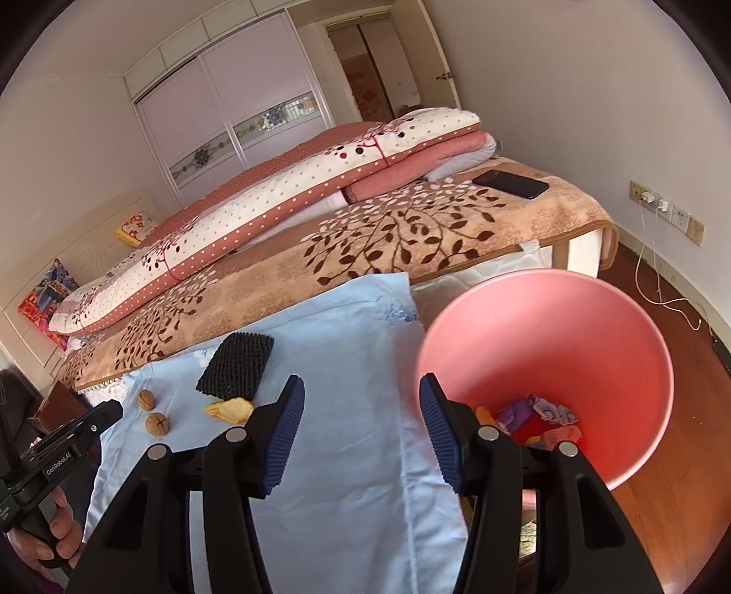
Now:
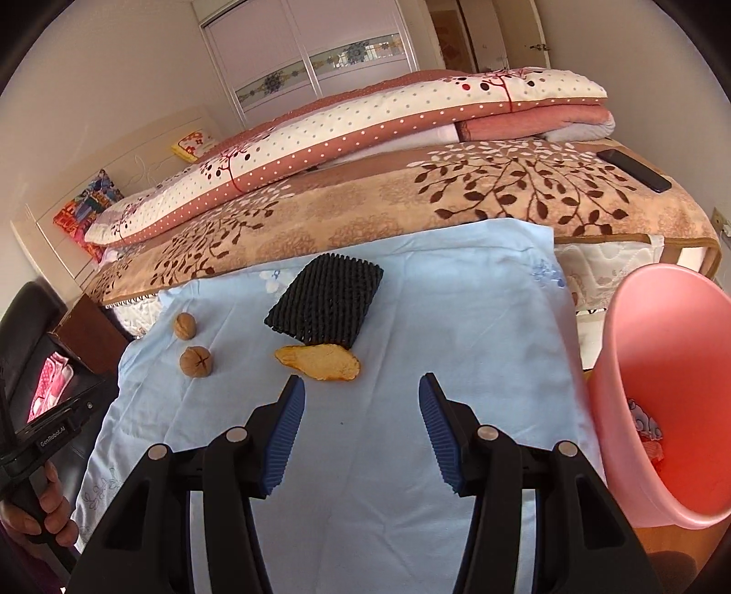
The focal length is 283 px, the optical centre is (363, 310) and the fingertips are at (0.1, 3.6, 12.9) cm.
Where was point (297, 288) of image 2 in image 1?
[214, 361]
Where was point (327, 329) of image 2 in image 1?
[235, 388]
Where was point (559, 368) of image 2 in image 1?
[390, 388]
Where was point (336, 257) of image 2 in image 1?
[239, 334]
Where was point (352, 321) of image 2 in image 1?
[250, 380]
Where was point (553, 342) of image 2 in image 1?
[388, 369]
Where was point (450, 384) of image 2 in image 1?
[315, 414]
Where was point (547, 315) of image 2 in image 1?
[387, 348]
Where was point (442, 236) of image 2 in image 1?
[316, 302]
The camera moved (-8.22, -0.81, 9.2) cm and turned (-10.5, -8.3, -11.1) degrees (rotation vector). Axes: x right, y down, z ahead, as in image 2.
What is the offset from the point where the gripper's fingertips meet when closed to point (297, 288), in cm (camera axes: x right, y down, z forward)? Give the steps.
Same point in image 1: (214, 361)
Lens distortion: too large to triangulate
Estimated depth ≈ 25.1 cm
Right of the camera = (x - centre x) · depth / focal length = (297 - 363) · 25.1 / 283 = -5.9 cm
Down from the camera = (y - centre y) · depth / focal length = (288 - 310) · 25.1 / 283 = -2.0 cm
Offset = (right, down, depth) - fingertips = (-5.9, -2.0, 25.1) - (0.1, 3.6, 12.9) = (-6.0, -5.6, 12.2) cm
If I closed now, would that point be between the fingertips? no
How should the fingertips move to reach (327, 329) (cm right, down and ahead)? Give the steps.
Same point in image 1: (235, 388)
Lens distortion: too large to triangulate
Estimated depth ≈ 22.7 cm
Right of the camera = (x - centre x) · depth / focal length = (327 - 363) · 22.7 / 283 = -2.9 cm
Down from the camera = (y - centre y) · depth / focal length = (329 - 310) · 22.7 / 283 = 1.5 cm
Offset = (right, down, depth) - fingertips = (-2.9, 1.5, 22.7) - (0.1, 3.6, 12.9) = (-3.0, -2.1, 9.8) cm
If I closed now, would that point be between the fingertips? no
